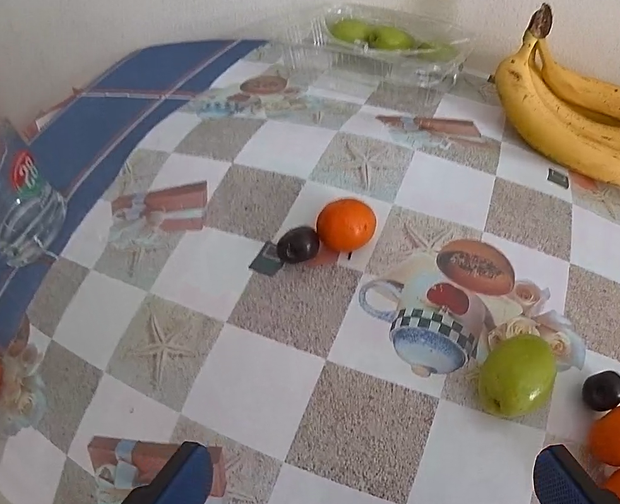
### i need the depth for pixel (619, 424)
Roughly 0.138 metres from the viewpoint.

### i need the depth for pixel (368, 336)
Roughly 0.216 metres from the viewpoint.

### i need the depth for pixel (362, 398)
Roughly 0.195 metres from the viewpoint.

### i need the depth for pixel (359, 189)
Roughly 0.283 metres from the viewpoint.

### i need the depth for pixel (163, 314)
Roughly 0.240 metres from the viewpoint.

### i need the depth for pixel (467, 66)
Roughly 0.401 metres from the viewpoint.

